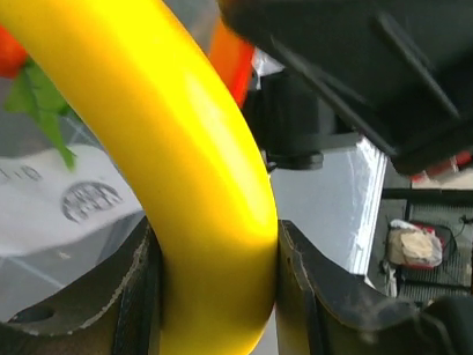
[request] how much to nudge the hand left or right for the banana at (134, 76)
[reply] 0.017 meters to the left
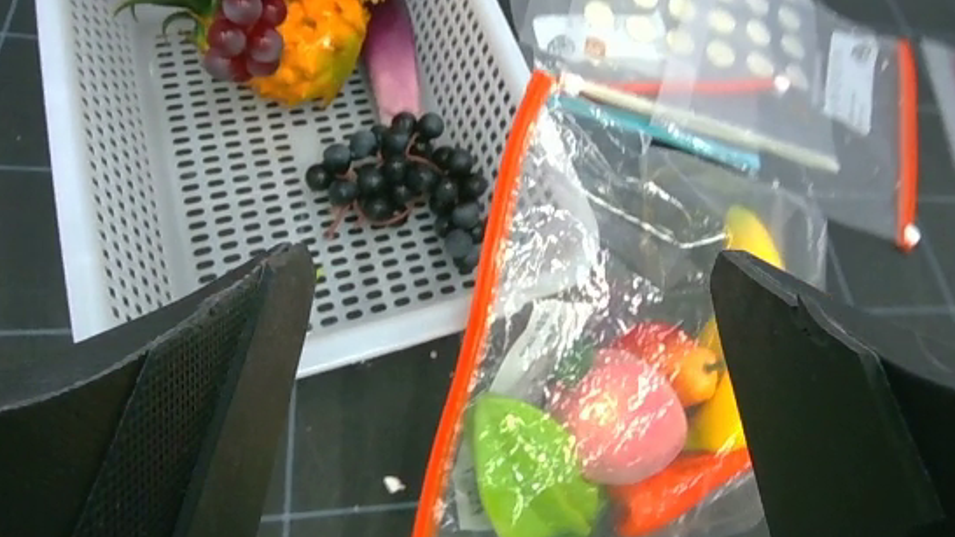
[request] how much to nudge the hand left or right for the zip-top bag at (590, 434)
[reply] 0.036 meters to the right
